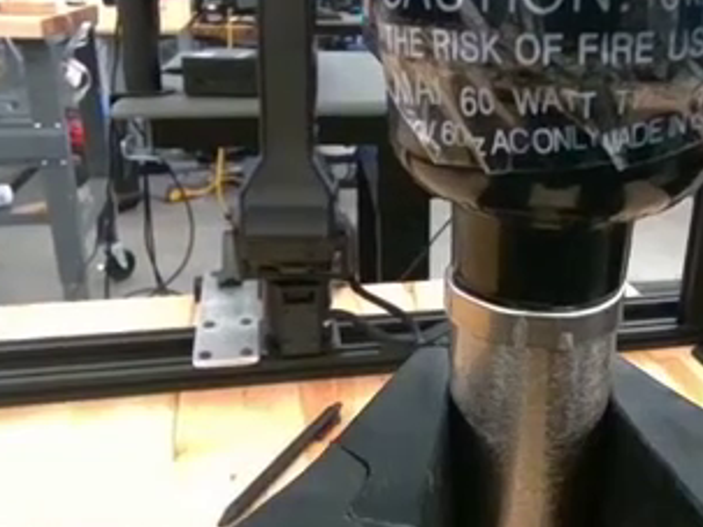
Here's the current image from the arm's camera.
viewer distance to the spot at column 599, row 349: 8.0 cm
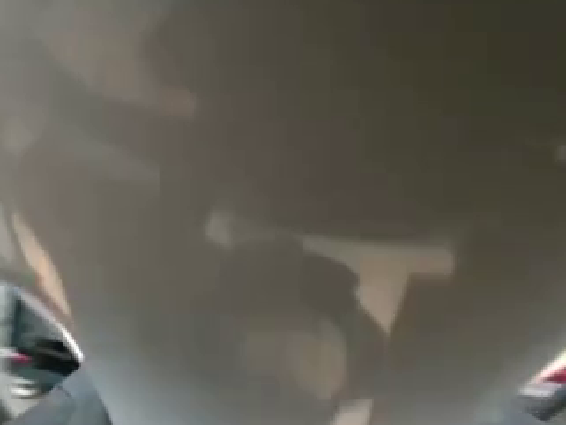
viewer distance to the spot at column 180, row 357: 5.3 cm
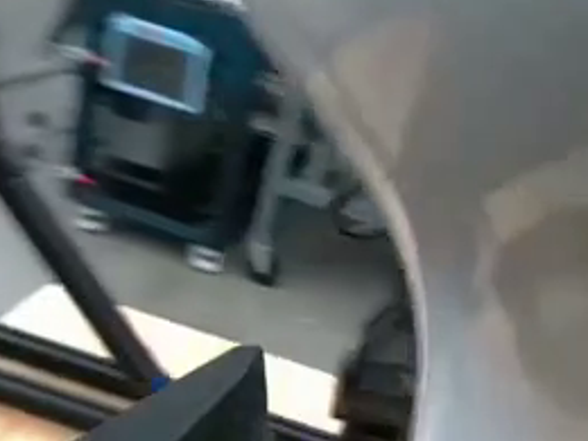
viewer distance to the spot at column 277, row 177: 246.0 cm
